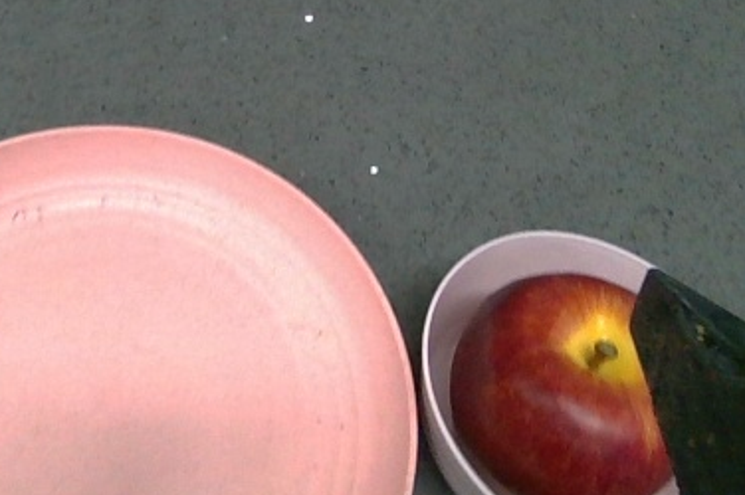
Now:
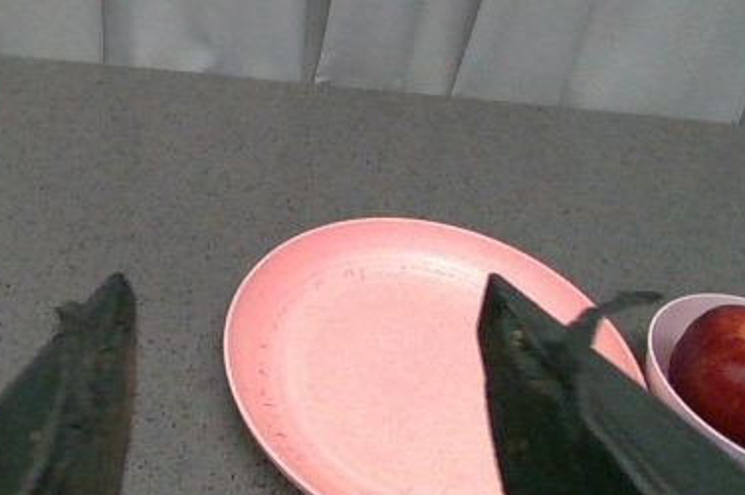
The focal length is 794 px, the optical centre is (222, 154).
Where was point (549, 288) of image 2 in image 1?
[304, 222]
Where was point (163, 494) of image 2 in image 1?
out of view
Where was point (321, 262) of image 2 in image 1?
out of view
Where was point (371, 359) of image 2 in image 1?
[26, 373]
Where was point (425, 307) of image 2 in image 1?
[125, 267]
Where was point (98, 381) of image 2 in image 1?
on the gripper
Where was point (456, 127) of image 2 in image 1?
out of view
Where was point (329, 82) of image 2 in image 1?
out of view
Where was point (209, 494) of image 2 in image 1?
out of view
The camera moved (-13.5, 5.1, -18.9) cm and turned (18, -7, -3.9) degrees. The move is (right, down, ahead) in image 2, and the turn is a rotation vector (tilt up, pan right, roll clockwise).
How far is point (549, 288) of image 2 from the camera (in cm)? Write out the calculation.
Same point in image 1: (304, 222)
Lens distortion: small
With the camera's turn undone = (304, 222) rotated by (-18, 7, 3.9) degrees = (401, 504)
Parallax in y = 504 - 288 = 216 px
Pixels from centre = 504 - 154 = 350 px
Depth = (focal length * move down - pixels from centre * move ahead) / parallax = (794 * 5.1 - 350 * (-18.9)) / 216 = (4049.4 - (-6615)) / 216 = 10664.4 / 216 = 49.4 cm
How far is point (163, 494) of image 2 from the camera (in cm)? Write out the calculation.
Same point in image 1: out of view, so can't triangulate
Estimated depth: about 38.3 cm
